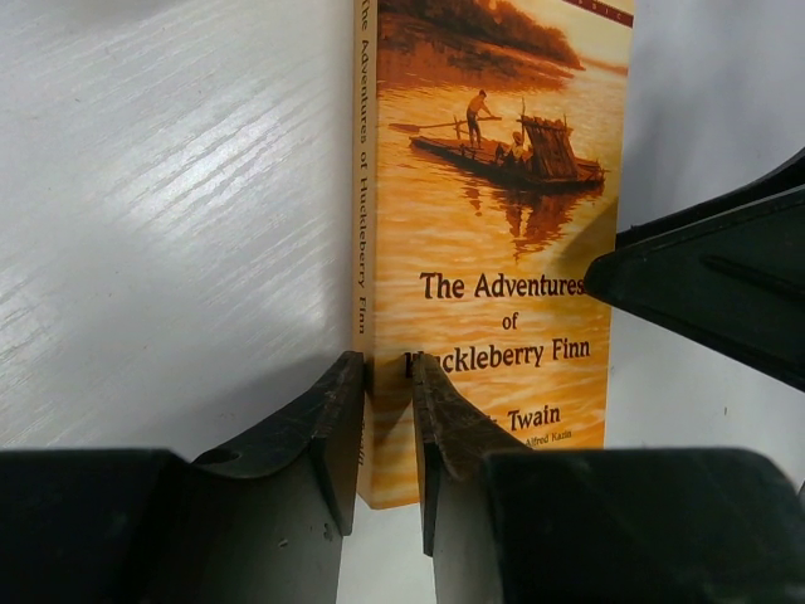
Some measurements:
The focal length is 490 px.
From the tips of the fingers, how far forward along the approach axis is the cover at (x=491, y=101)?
about 61 millimeters
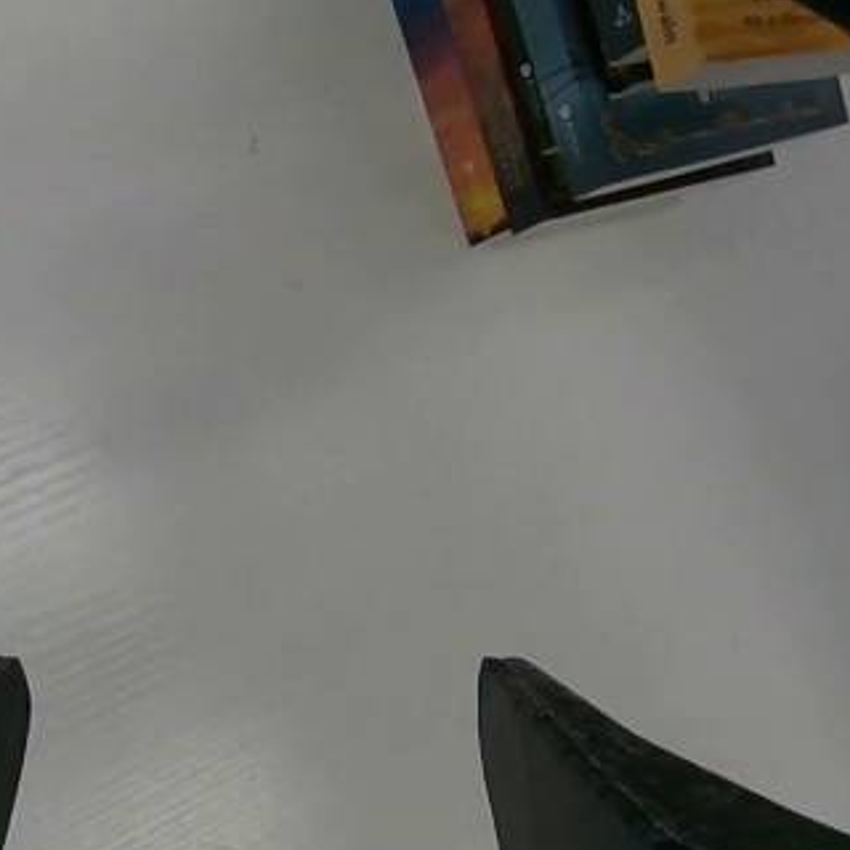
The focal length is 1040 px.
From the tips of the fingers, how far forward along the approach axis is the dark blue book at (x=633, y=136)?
about 250 millimeters
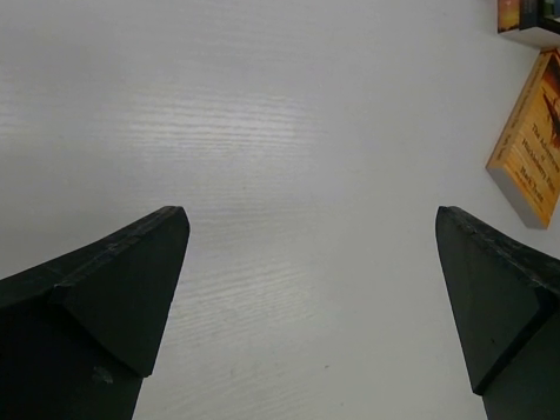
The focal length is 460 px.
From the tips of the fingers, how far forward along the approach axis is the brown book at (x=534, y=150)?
about 227 millimeters
